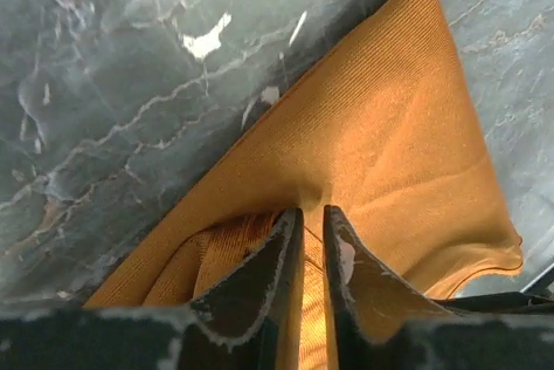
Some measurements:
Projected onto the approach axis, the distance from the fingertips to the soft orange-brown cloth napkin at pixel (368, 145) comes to fourteen millimetres.
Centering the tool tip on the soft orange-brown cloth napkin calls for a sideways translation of seventeen millimetres right.
